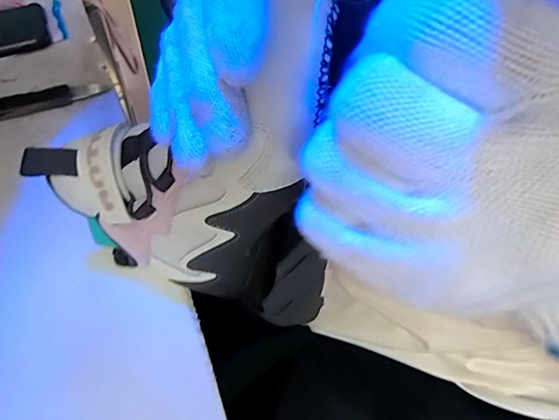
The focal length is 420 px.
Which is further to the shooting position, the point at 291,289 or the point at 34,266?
the point at 34,266

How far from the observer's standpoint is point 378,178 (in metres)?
0.11

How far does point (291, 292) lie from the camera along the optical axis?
0.25 m

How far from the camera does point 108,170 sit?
209 mm

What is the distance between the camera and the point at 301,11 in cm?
13.2

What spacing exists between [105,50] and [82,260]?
0.925 ft

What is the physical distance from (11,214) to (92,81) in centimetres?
17.0

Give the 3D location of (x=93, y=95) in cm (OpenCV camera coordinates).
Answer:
(-18.7, -11.5, 40.4)

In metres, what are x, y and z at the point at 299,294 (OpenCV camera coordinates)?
(0.011, 0.049, 0.252)

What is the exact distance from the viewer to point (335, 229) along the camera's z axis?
129 mm

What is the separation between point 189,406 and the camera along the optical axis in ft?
0.82

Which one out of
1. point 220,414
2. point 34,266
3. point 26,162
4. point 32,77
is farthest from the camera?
point 32,77

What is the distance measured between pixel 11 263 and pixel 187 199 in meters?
0.19

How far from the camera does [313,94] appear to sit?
14.3cm

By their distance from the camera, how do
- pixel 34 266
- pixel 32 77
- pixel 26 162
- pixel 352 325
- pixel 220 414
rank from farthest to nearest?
pixel 32 77 > pixel 352 325 > pixel 34 266 > pixel 220 414 > pixel 26 162

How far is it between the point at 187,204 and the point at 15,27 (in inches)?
16.13

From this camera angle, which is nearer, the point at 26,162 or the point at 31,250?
the point at 26,162

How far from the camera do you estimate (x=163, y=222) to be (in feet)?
0.69

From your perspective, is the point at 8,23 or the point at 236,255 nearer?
the point at 236,255

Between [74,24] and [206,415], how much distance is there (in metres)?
0.46

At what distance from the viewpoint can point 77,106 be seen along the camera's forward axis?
393 millimetres

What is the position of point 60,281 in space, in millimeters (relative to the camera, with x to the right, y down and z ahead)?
(-155, 51, 289)

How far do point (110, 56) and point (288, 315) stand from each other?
0.37 metres
